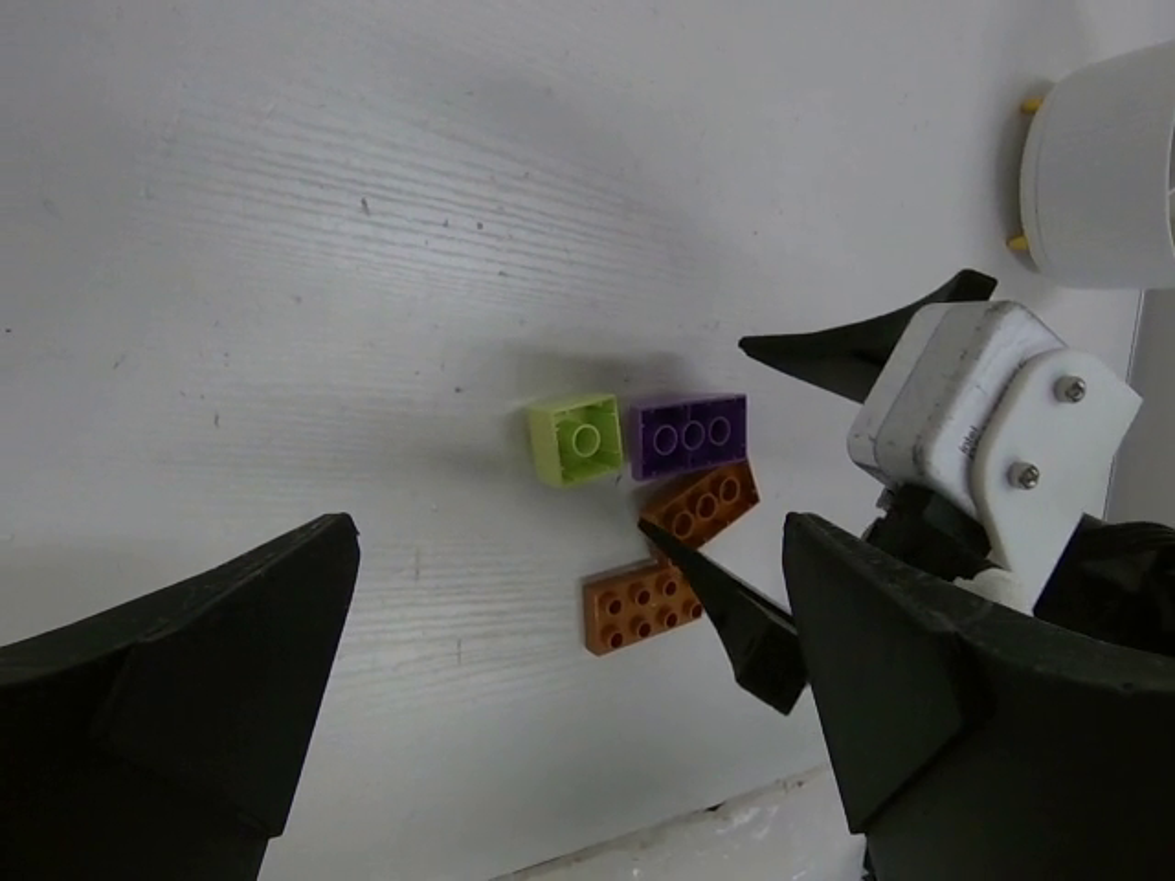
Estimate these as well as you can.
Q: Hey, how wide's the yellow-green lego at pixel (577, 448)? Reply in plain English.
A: I'd say 1.4 inches.
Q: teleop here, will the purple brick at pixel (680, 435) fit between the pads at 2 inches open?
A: yes
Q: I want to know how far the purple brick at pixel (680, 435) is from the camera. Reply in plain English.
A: Its depth is about 12.4 inches.
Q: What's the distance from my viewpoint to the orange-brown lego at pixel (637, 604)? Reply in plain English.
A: Around 12.8 inches.
